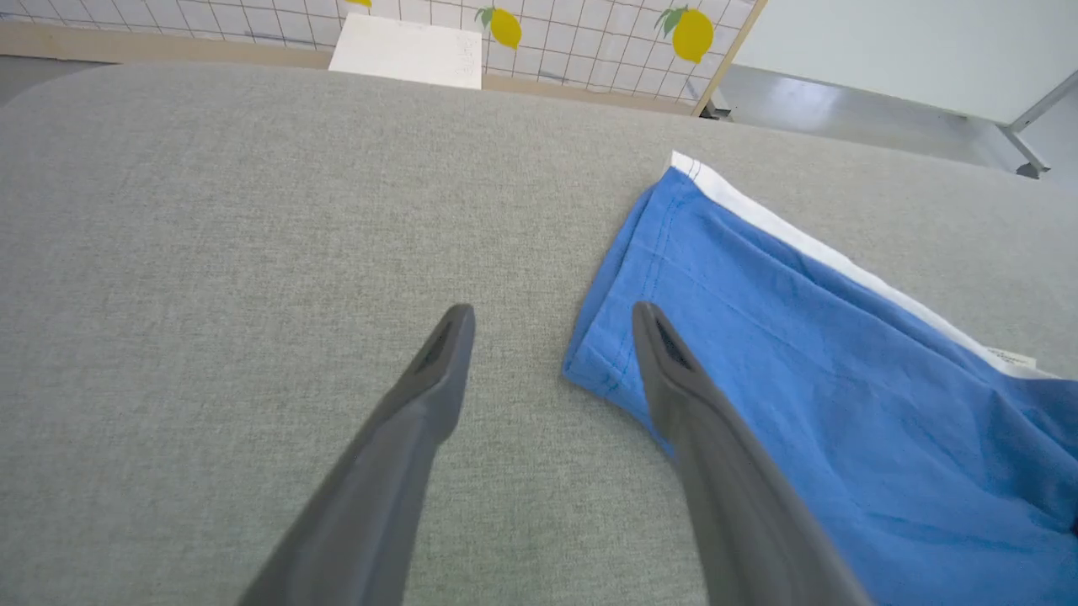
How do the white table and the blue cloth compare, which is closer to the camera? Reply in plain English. The closer one is the blue cloth.
